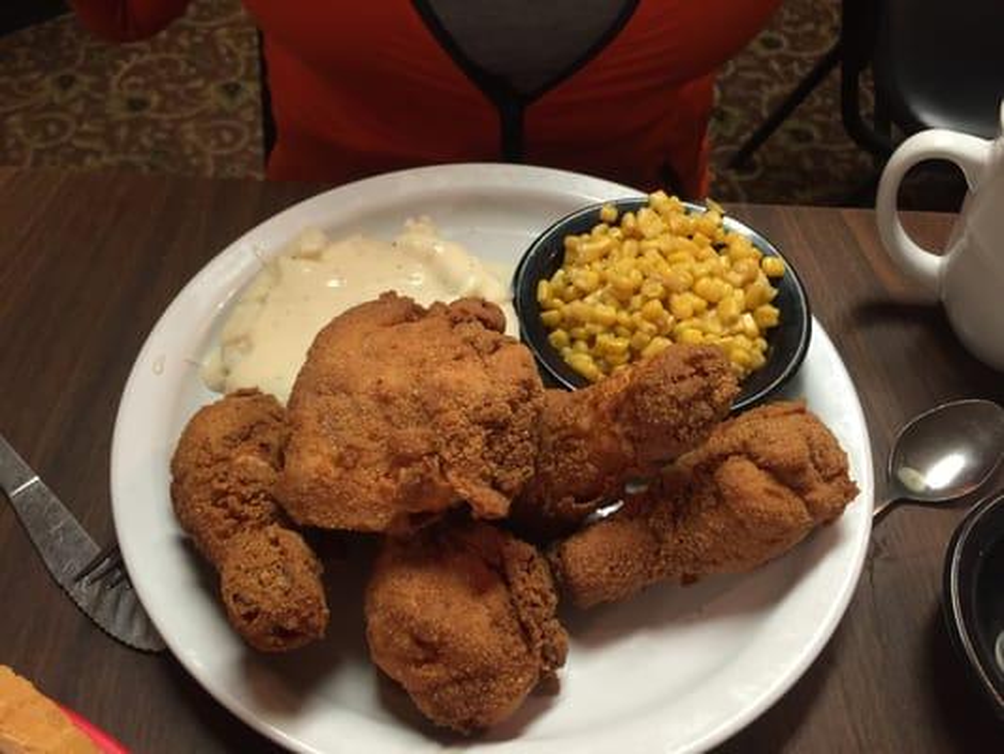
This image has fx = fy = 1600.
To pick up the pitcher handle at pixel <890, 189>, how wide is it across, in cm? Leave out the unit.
3.7
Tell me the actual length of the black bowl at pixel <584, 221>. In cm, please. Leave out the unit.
11.4
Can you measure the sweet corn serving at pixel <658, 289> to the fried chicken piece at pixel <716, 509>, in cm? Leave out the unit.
10.6
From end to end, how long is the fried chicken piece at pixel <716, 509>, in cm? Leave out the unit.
10.3
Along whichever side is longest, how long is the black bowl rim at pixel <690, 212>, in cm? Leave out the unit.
11.1
